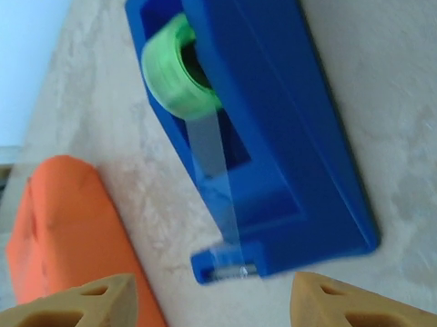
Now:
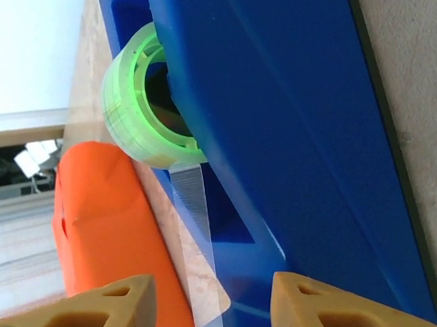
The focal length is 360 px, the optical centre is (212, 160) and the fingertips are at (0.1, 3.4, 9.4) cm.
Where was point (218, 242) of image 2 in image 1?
[232, 171]
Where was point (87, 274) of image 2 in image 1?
[61, 277]
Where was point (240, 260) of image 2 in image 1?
[249, 179]
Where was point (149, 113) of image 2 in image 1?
[184, 70]
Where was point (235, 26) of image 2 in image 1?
[239, 20]
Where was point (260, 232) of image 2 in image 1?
[261, 153]
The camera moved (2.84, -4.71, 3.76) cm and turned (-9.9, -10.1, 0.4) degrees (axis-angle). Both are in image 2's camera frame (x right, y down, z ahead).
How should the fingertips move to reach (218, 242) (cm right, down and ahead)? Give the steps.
Same point in image 1: (232, 171)
Lens distortion: small
Without the rotation = (232, 171) rotated by (9.9, 10.1, -0.4) degrees = (298, 107)
Shift in y = 107 − 242 = -135 px
Pixels from centre = 107 − 160 = -53 px
Depth = (focal length × move down − pixels from centre × move ahead) ÷ shift = (360 × (-4.71) − (-53) × 3.76) ÷ (-135) = (-1695.6 − (-199.28)) ÷ (-135) = -1496.32 ÷ (-135) = 11.1 cm
Right of the camera = (x − centre x) × depth ÷ focal length = (218 − 212) × 11.1 ÷ 360 = 0.2 cm
Down from the camera = (y − centre y) × depth ÷ focal length = (242 − 160) × 11.1 ÷ 360 = 2.5 cm
Offset = (right, down, depth) − fingertips = (0.2, 2.5, 11.1) − (0.1, 3.4, 9.4) = (0.1, -0.9, 1.7) cm
Would the fingertips close on that exact spot? no
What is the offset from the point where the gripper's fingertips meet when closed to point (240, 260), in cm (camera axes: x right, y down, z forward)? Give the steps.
Same point in image 1: (249, 179)
Lens distortion: small
Without the rotation = (249, 179) rotated by (9.9, 10.1, -0.4) degrees = (316, 115)
Shift in y = 115 − 260 = -145 px
Pixels from centre = 115 − 160 = -45 px
Depth = (focal length × move down − pixels from centre × move ahead) ÷ shift = (360 × (-4.71) − (-45) × 3.76) ÷ (-145) = (-1695.6 − (-169.2)) ÷ (-145) = -1526.4 ÷ (-145) = 10.5 cm
Right of the camera = (x − centre x) × depth ÷ focal length = (240 − 212) × 10.5 ÷ 360 = 0.8 cm
Down from the camera = (y − centre y) × depth ÷ focal length = (260 − 160) × 10.5 ÷ 360 = 2.9 cm
Offset = (right, down, depth) − fingertips = (0.8, 2.9, 10.5) − (0.1, 3.4, 9.4) = (0.7, -0.5, 1.1) cm
Would the fingertips close on that exact spot? maybe
